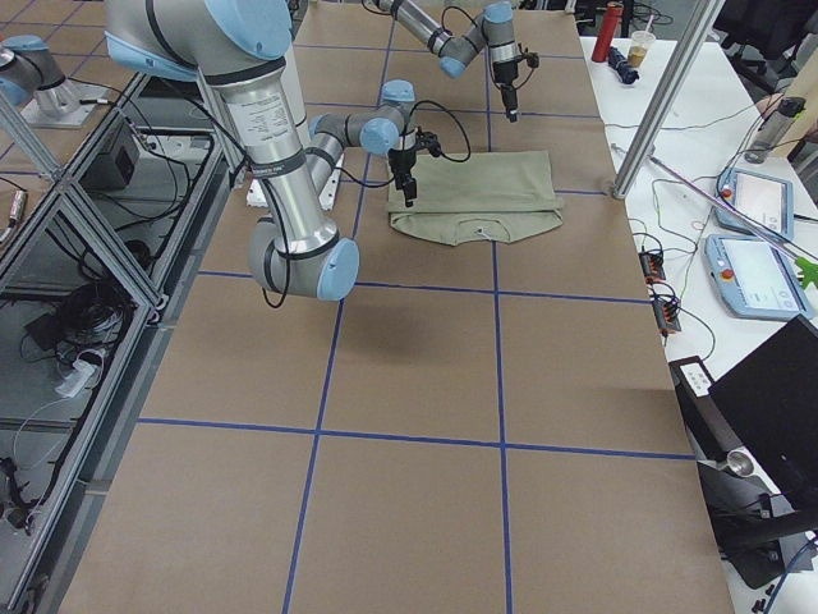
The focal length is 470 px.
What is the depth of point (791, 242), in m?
1.461
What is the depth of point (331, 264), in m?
0.818
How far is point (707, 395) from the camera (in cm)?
108.7
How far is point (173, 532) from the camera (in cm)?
90.9
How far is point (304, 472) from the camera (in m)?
0.975
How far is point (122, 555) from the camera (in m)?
0.886
